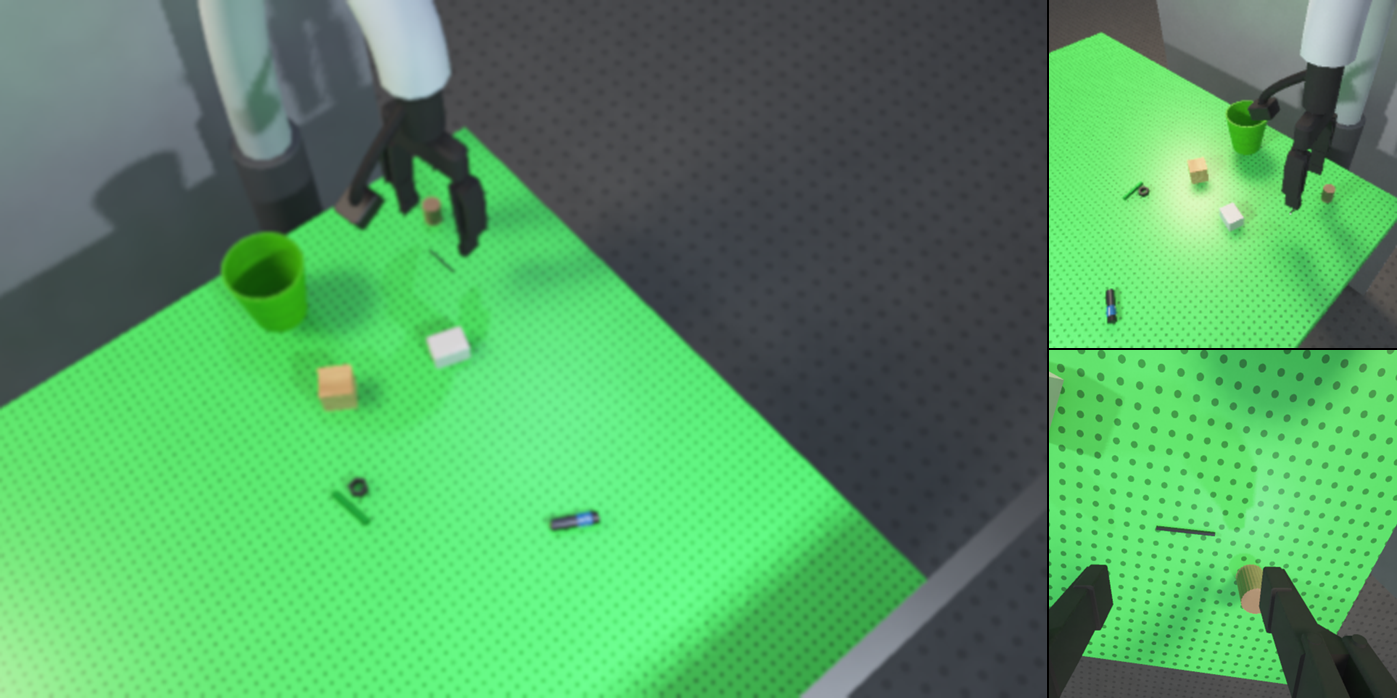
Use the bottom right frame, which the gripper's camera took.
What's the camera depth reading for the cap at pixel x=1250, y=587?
17.9 cm
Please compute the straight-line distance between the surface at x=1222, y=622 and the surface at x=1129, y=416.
17.6 cm
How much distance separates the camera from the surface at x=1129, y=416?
15.5 cm
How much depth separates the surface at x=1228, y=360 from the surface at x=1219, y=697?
140.7 cm
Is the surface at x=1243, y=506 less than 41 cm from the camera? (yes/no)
yes
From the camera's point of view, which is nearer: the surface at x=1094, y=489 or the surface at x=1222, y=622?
the surface at x=1094, y=489
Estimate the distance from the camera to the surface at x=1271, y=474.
17.7 cm
